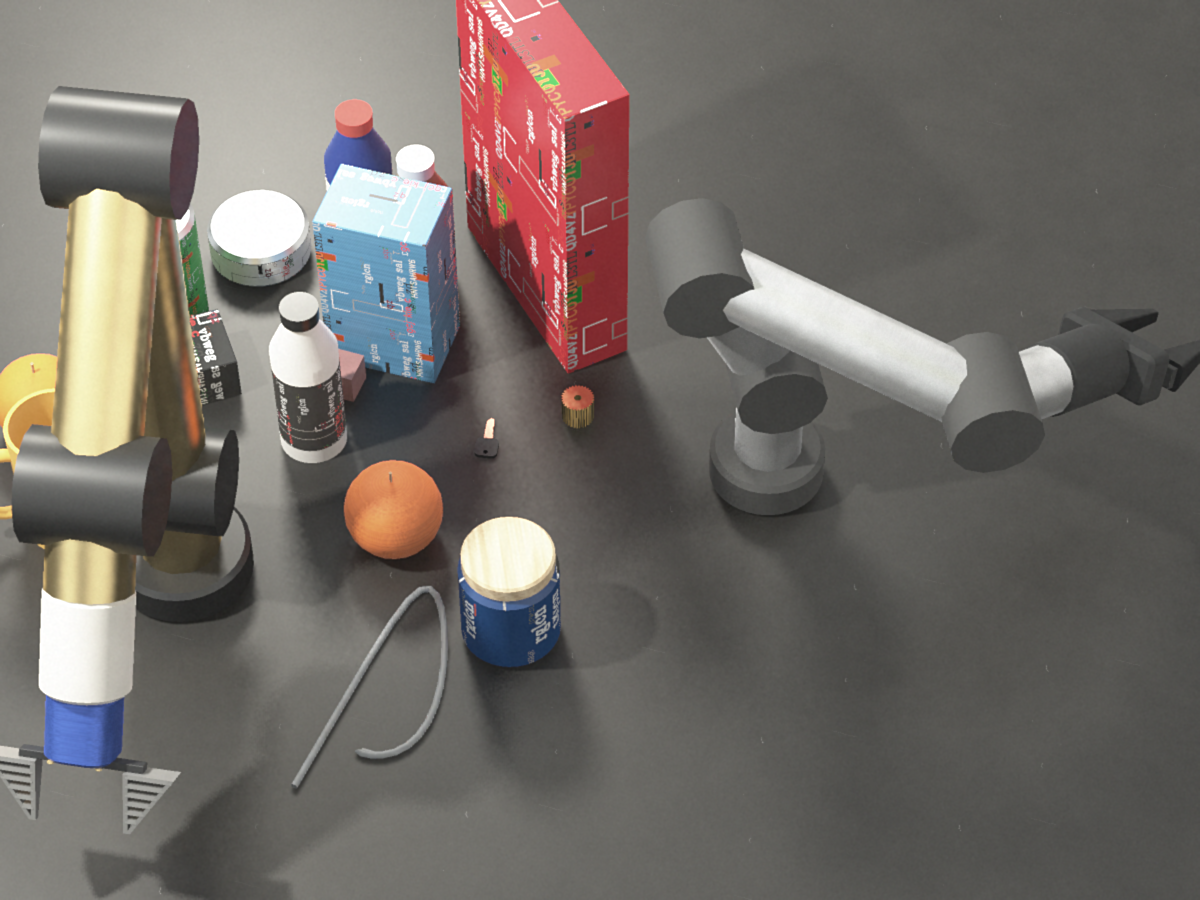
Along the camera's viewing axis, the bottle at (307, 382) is 2.36 m out.
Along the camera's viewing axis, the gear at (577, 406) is 2.44 m out.
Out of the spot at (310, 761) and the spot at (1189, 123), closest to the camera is the spot at (310, 761).
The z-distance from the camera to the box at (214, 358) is 2.45 m.
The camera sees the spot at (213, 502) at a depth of 2.24 m.
